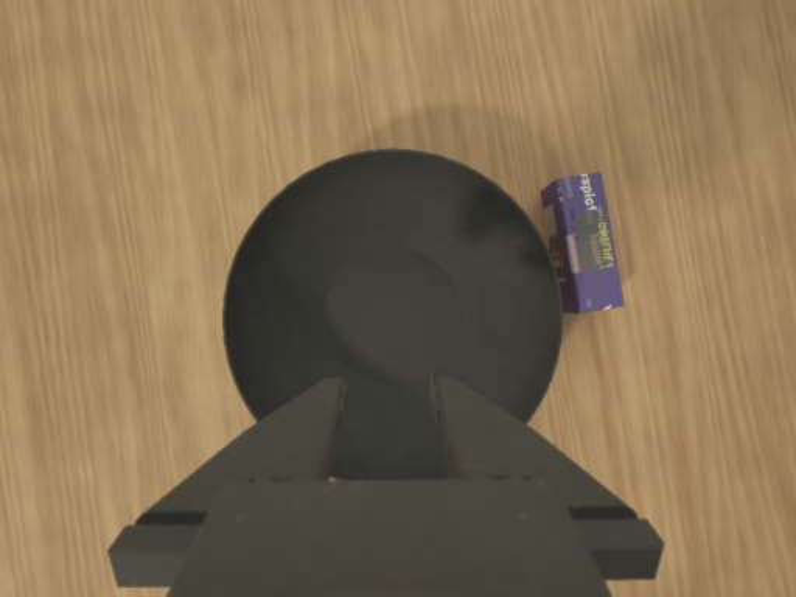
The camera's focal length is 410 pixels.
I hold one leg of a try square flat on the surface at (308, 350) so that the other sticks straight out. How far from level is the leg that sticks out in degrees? 56°
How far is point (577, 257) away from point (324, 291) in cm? 11.7 centimeters
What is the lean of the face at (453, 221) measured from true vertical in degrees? 49°
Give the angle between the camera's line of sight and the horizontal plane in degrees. 89°
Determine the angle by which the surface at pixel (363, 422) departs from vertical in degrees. 50°
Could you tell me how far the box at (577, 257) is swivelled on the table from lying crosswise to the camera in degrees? 81°
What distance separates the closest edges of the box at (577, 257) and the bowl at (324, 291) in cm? 1.9 centimeters
